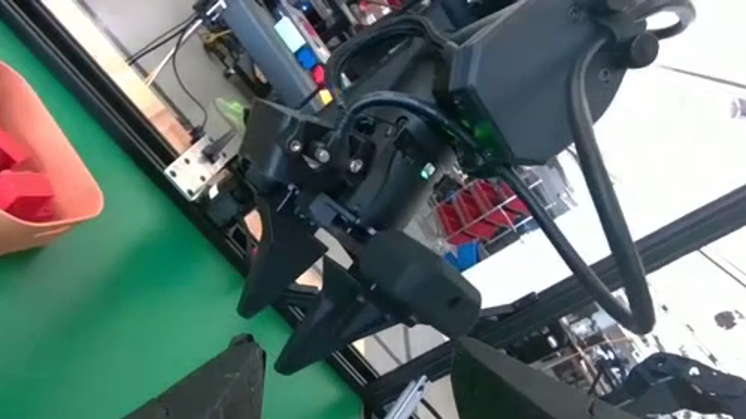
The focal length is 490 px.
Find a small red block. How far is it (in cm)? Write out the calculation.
Pixel: (18, 193)
Edges: (15, 215), (18, 172)
Apparent size = √((18 - 15)² + (215 - 172)²) = 43 px
Real size ≈ 3.1 cm
Distance from the camera = focal length × real size / apparent size = 490 × 3.1 / 43 = 35.3 cm
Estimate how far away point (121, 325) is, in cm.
44.7
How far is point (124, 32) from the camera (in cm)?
264.7
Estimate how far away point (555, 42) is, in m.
0.183
